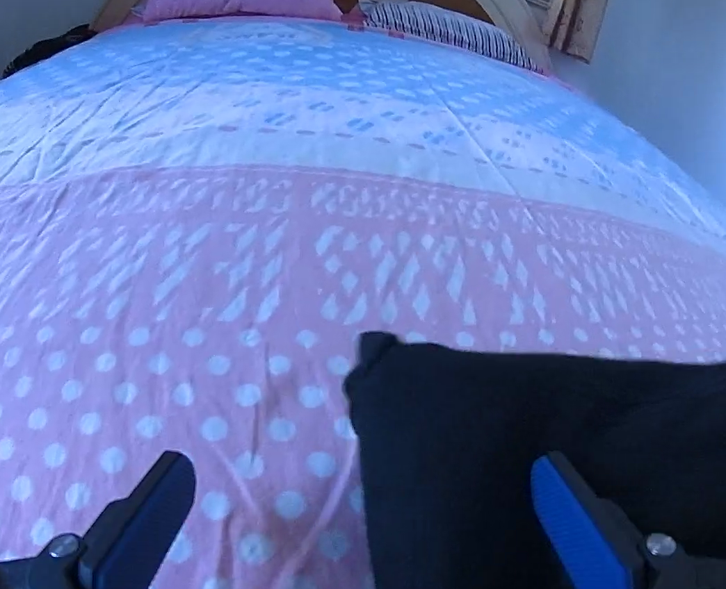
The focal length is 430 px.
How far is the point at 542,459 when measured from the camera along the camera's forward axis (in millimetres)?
104

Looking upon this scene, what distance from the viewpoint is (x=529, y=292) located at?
24.4 centimetres

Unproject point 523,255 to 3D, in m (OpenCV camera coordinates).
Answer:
(0.108, -0.028, 0.274)

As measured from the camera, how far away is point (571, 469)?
0.313 ft

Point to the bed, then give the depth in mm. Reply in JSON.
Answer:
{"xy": [163, 280], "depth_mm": 196}

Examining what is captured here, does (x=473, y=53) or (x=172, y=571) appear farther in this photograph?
(x=473, y=53)

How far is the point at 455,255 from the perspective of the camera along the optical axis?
0.842 feet

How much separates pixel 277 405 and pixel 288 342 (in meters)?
0.034

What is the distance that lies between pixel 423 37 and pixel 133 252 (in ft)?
4.560

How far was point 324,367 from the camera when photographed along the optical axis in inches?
6.92

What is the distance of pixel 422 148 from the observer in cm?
37.9

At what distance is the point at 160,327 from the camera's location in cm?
17.5

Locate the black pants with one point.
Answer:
(615, 454)

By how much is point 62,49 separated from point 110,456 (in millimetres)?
1651

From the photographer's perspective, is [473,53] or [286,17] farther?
[473,53]

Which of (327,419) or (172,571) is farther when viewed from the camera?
(327,419)

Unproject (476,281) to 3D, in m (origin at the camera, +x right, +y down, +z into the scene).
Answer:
(0.065, -0.008, 0.241)

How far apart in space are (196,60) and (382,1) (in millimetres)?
1147

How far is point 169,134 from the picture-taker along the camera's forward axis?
0.326 meters
